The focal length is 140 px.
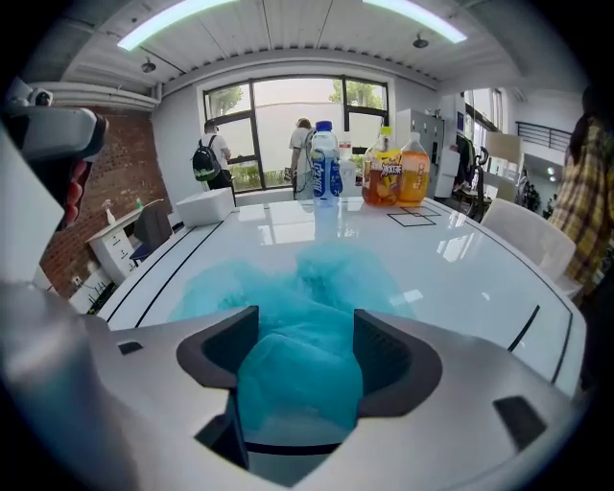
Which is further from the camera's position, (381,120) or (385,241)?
(381,120)

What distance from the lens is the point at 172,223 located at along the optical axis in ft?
8.109

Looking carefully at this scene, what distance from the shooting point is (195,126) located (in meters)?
1.809

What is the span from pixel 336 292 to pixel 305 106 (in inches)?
125.90

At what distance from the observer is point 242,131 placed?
7.375 feet

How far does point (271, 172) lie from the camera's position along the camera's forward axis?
2685 millimetres

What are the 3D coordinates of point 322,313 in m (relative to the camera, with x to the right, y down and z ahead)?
(0.015, 0.060, 0.110)

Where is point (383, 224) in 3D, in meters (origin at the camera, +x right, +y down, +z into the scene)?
(0.158, -0.030, 0.265)

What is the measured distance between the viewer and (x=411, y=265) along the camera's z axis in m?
0.163

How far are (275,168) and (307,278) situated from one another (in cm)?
294.6

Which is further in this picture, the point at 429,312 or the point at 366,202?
the point at 366,202

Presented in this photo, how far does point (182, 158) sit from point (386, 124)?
412.2 cm

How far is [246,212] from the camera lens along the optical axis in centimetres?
38.8

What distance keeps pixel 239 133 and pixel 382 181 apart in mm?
3058

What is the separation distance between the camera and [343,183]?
228.4 cm

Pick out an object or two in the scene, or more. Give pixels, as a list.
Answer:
- teal bag (302, 359)

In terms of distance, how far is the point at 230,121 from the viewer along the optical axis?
209.6 cm

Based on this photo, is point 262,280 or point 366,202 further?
point 366,202
